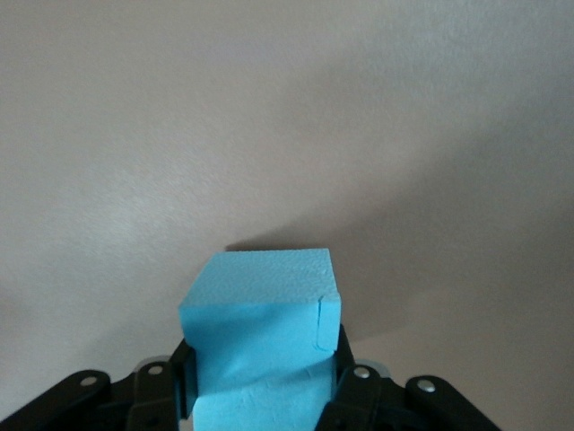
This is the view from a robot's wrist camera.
viewer distance to the point at (186, 101) (mm) ... 173
larger camera distance the point at (395, 155) or the light blue block at (260, 302) ... point at (395, 155)
the point at (528, 225) depth (mm) ... 176
